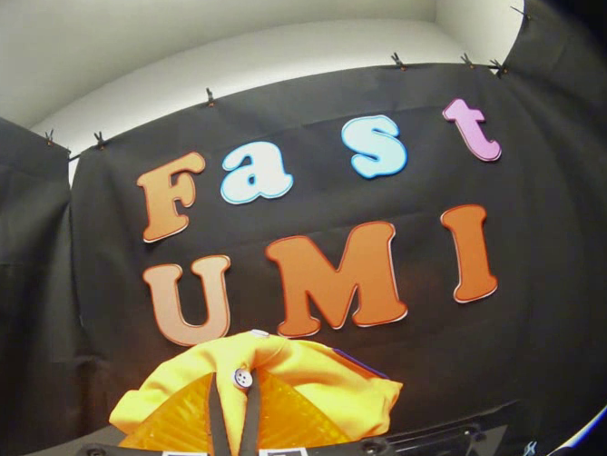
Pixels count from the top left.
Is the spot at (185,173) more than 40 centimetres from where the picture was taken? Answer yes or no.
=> yes
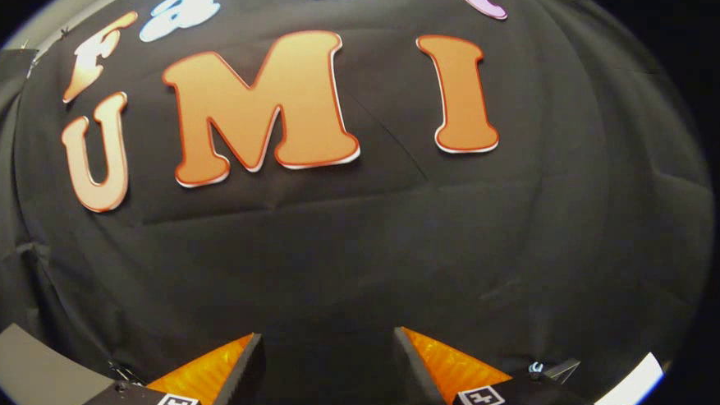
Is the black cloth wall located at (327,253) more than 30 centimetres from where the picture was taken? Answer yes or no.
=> yes
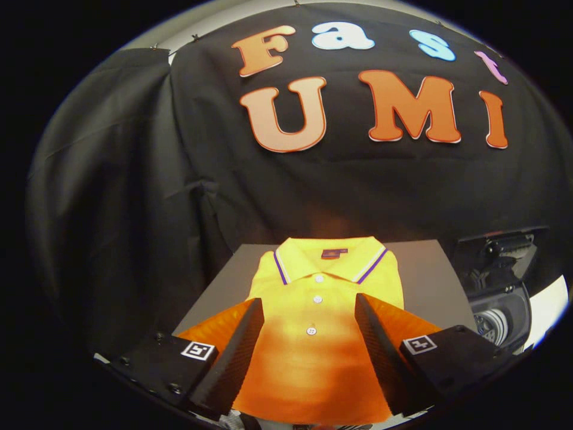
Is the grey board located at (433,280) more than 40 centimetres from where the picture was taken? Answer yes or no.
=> no
